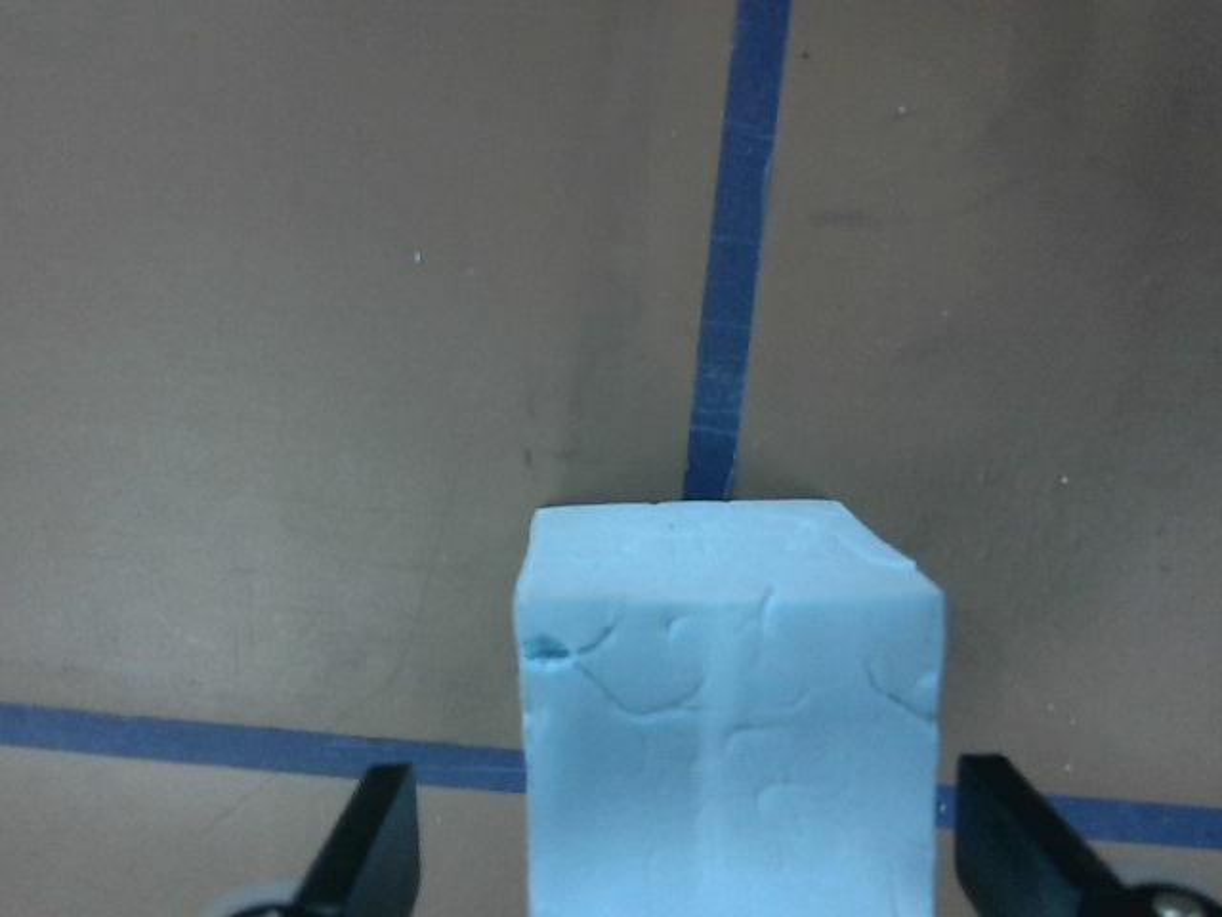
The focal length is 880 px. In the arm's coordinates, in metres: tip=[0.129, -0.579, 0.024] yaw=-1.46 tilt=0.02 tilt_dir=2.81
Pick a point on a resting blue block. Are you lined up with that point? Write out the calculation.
Resting blue block: pixel (732, 660)
Where the gripper would land: (682, 784)
Error right in the picture ≈ 0.005 m
Error up in the picture ≈ 0.035 m
Picture right, in the arm's axes = (cos(yaw), sin(yaw)) = (cos(-1.46), sin(-1.46)) = (0.111, -0.994)
Picture up, in the arm's axes = (-sin(yaw), cos(yaw)) = (0.994, 0.111)
Move = error right * picture right + error up * picture up = 0.005 * (0.111, -0.994) + 0.035 * (0.994, 0.111) = (0.035, -0.001) m
New position = tip + move = (0.129, -0.579) + (0.035, -0.001) = (0.164, -0.580) m
Length of the move = sqrt(0.035^2 + (-0.001)^2) = 0.035 m
Lined up (within 0.02 m)? 0.035 >= 0.02, so no
